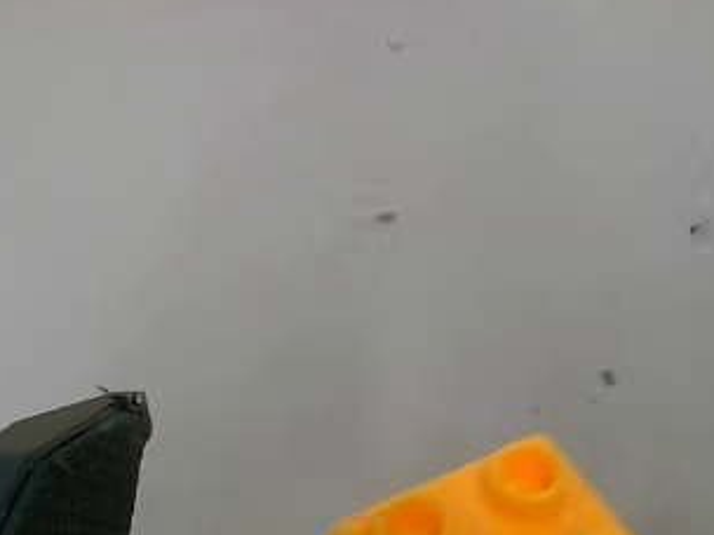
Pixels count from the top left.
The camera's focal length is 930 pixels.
Is the distance from the camera to the surface at (388, 444) smaller than the distance from the camera to the surface at (41, 496)? Answer yes or no.
=> No.
Okay, the surface at (637, 454) versus the surface at (527, 242): which one's closer to the camera?
=> The surface at (637, 454).
Compute the norm of the vector from the surface at (637, 454) to the surface at (388, 444). Report lengths in m.
=> Roughly 0.041m.
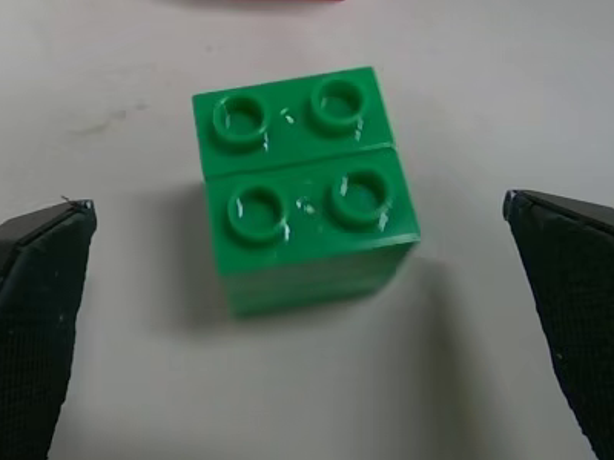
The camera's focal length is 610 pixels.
Is the distance from the camera to the surface at (238, 158) smaller than the distance from the camera to the surface at (217, 0)? Answer yes or no.
=> Yes.
Okay, the surface at (39, 19) versus the surface at (42, 400): which one's closer to the camera?
=> The surface at (42, 400).
Compute the norm of the vector from the surface at (290, 397) to the surface at (217, 0). Report lengths in m.
=> Roughly 0.095m.
